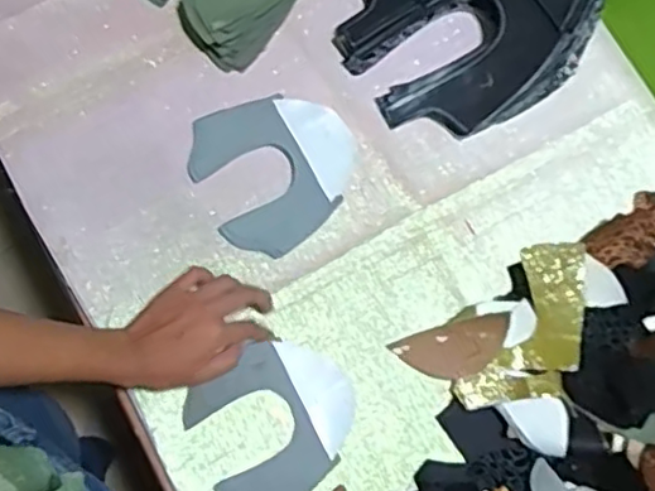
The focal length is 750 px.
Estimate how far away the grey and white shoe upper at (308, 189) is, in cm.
72.7
